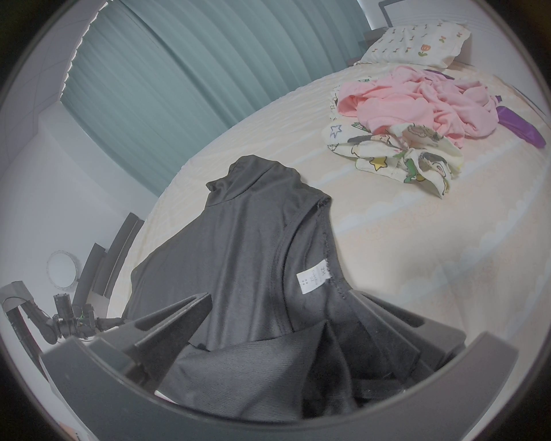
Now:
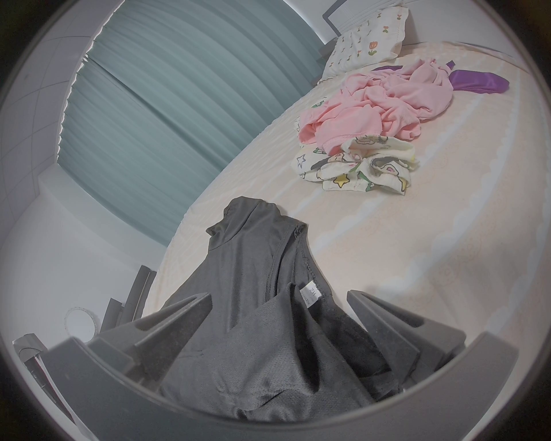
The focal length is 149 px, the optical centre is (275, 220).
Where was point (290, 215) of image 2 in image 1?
[311, 185]
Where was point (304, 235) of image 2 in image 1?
[327, 210]
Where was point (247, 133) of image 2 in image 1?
[266, 95]
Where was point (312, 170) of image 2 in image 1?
[349, 143]
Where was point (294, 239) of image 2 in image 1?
[315, 211]
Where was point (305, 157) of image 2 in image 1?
[342, 128]
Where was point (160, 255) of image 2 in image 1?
[151, 204]
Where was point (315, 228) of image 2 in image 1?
[342, 206]
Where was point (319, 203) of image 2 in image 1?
[349, 180]
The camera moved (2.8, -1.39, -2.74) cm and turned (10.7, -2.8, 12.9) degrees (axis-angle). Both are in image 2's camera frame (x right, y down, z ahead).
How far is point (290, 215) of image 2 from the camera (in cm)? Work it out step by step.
Same point in image 1: (311, 185)
Lens distortion: small
With the camera's turn undone = (311, 185) rotated by (-10.7, 2.8, -12.9) degrees = (312, 205)
Parallax in x = 312 - 290 = 22 px
Pixels from centre = 312 - 275 = 37 px
Depth = (focal length · move right - pixels from centre · move ahead) / parallax = (149 · 2.8 - 37 · (-2.74)) / 22 = (417.2 - (-101.38)) / 22 = 518.58 / 22 = 23.6 cm
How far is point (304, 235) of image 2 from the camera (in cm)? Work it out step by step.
Same point in image 1: (327, 210)
Lens distortion: small
With the camera's turn undone = (327, 210) rotated by (-10.7, 2.8, -12.9) degrees = (335, 225)
Parallax in x = 335 - 304 = 31 px
Pixels from centre = 335 - 275 = 60 px
Depth = (focal length · move right - pixels from centre · move ahead) / parallax = (149 · 2.8 - 60 · (-2.74)) / 31 = (417.2 - (-164.4)) / 31 = 581.6 / 31 = 18.8 cm
